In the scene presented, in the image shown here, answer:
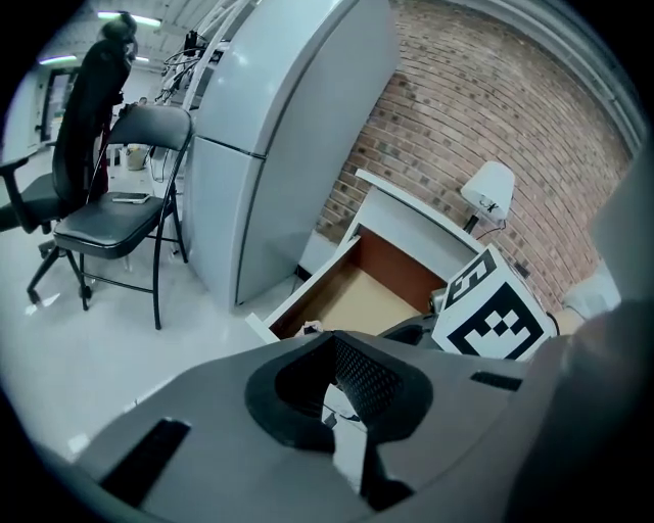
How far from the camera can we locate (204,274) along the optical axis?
621 millimetres

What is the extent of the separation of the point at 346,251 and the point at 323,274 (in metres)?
0.081

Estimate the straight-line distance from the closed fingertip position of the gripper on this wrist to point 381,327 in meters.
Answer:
0.283

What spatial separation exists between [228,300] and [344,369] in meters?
0.670

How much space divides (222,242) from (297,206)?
334mm

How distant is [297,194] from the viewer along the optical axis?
587 millimetres

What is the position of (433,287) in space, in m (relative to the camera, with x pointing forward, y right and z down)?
(0.305, 0.238, 0.065)

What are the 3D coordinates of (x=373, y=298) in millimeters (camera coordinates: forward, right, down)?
(373, 114, 101)

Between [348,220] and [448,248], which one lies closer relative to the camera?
[448,248]

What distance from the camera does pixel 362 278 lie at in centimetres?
39.8

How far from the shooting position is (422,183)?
64.9 centimetres

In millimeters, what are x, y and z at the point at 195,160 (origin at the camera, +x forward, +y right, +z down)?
(426, -507, -376)

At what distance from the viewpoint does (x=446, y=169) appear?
0.577 m

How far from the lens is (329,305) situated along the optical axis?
13.28 inches

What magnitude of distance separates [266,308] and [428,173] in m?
1.071

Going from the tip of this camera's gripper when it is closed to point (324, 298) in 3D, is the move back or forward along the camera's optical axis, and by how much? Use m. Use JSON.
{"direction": "forward", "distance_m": 0.235}

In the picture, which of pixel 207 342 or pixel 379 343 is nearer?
pixel 379 343

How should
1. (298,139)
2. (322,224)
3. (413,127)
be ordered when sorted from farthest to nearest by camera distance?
(322,224)
(413,127)
(298,139)

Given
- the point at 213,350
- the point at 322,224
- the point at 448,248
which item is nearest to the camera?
the point at 448,248

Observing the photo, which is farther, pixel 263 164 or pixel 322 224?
pixel 322 224

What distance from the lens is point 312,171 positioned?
56.4cm

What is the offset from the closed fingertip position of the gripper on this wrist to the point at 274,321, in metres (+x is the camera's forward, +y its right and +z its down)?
(0.091, -0.082, 0.034)

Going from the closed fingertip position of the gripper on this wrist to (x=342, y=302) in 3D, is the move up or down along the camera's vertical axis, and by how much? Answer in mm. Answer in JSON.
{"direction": "down", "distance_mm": 49}

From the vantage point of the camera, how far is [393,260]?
1.095 ft

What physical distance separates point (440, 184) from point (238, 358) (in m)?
0.906

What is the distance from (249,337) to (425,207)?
30.34 inches

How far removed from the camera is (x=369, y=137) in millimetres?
688
